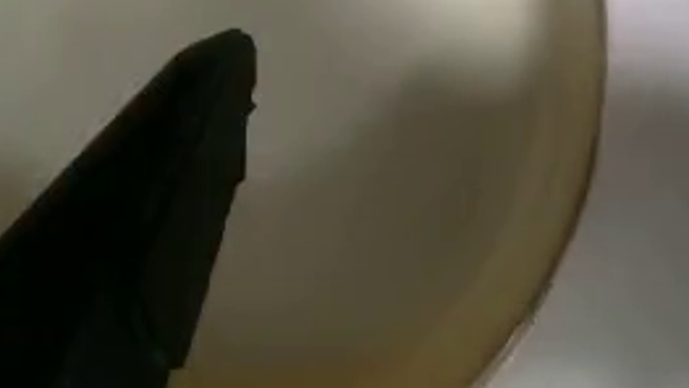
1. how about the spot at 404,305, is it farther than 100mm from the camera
yes
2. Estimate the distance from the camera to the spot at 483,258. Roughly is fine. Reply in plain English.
The estimated depth of the spot at 483,258 from the camera is 168mm.
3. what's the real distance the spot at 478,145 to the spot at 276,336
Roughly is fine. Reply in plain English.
Measured in 3D, the distance from the spot at 478,145 to the spot at 276,336 is 55mm.
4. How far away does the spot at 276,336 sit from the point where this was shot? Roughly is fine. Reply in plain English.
The camera is separated from the spot at 276,336 by 180mm.
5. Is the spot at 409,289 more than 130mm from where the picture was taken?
yes
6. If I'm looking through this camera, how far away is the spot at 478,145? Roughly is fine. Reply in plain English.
In camera coordinates, the spot at 478,145 has a depth of 169mm.
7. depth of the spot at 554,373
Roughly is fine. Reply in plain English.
The distance from the camera to the spot at 554,373 comes out to 160mm.
